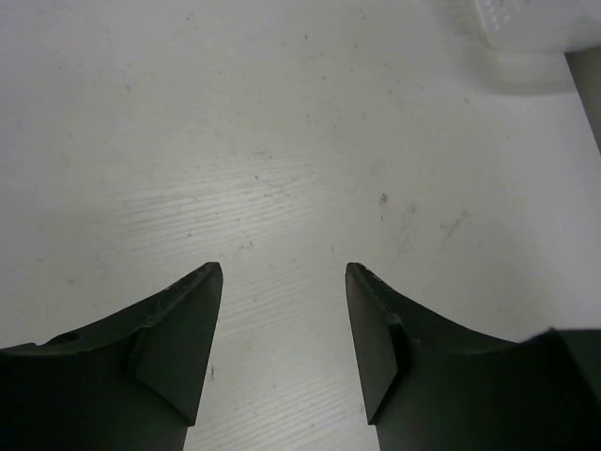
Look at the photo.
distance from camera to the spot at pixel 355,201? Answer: 12.3 inches
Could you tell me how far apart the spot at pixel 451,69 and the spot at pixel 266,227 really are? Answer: 11.3 inches
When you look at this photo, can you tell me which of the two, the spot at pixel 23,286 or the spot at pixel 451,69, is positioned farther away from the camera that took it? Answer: the spot at pixel 451,69
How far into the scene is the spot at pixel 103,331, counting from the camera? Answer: 3.1 inches
